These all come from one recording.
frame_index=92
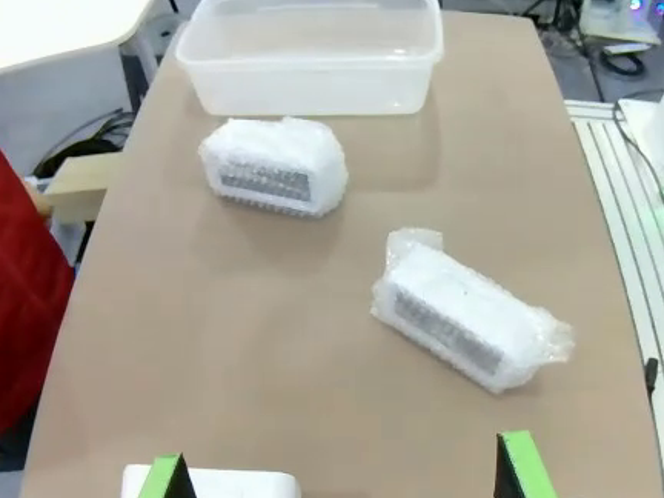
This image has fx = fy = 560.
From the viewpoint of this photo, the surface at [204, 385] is 50.0 centimetres away.
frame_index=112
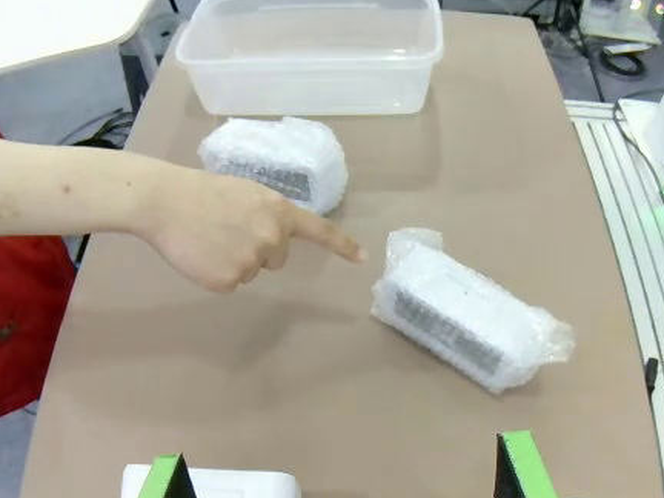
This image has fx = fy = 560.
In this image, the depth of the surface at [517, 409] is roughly 47.1 centimetres.
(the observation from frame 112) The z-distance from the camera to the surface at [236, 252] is 41.2 centimetres.
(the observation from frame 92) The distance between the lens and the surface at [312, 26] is 79.8 centimetres.
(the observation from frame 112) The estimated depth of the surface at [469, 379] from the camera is 49.2 centimetres.
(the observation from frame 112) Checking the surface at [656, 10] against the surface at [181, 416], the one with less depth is the surface at [181, 416].
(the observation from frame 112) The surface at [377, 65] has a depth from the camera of 62.5 centimetres.
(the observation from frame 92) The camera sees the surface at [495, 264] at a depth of 56.7 centimetres.
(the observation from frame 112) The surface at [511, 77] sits 75.8 centimetres from the camera.
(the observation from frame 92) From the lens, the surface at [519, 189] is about 62.8 centimetres away.
